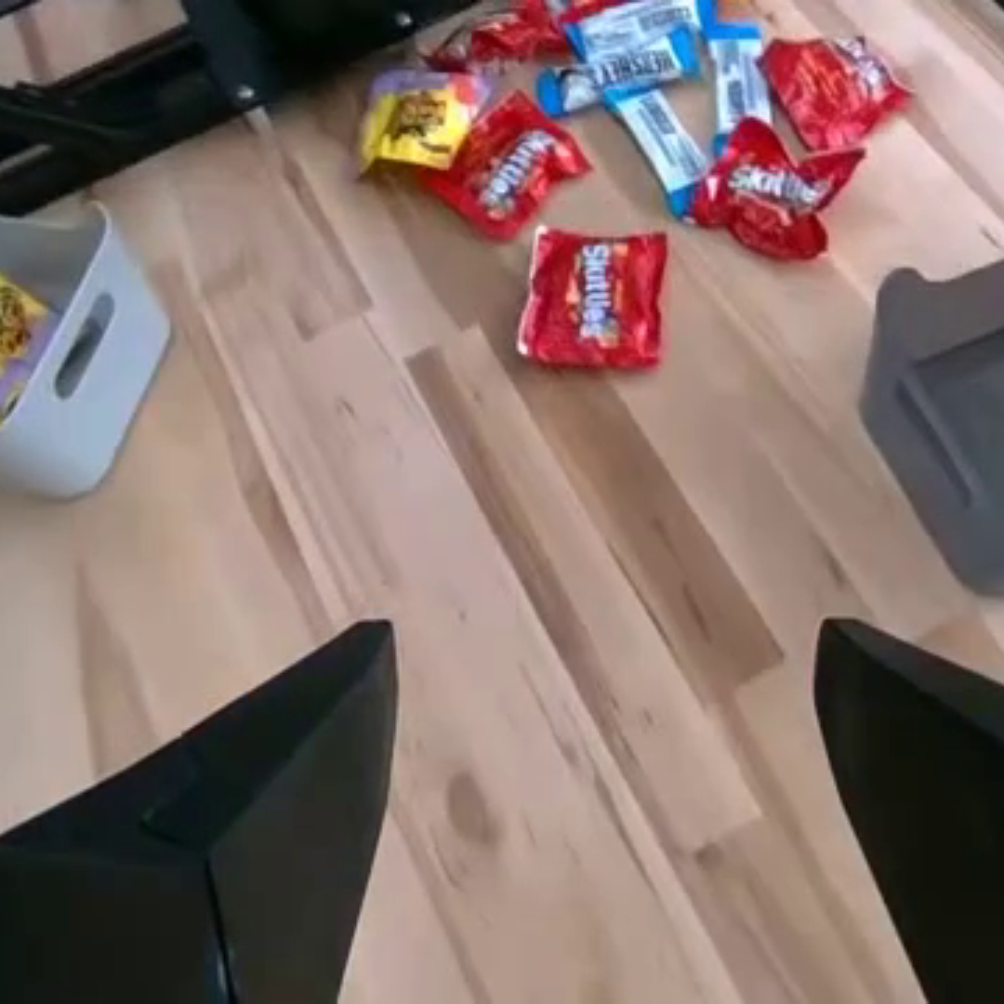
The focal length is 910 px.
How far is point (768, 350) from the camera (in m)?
0.457
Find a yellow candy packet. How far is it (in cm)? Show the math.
Location: (425, 101)
Edges: (363, 118), (475, 118)
Apparent size = 475 − 363 = 112 px
Physical size ≈ 6.7 cm
Distance = focal length × physical size / apparent size = 910 × 6.7 / 112 = 54.4 cm
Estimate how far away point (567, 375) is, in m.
0.465
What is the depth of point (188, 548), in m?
0.452
